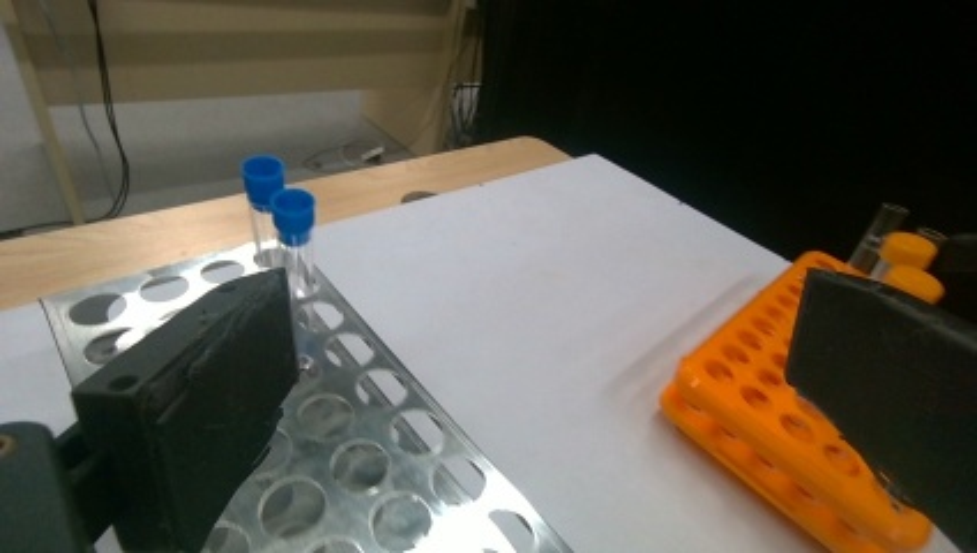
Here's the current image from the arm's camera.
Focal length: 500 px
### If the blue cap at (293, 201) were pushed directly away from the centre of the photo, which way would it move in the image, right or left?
Left

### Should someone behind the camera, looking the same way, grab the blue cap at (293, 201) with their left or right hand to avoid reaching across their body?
Left

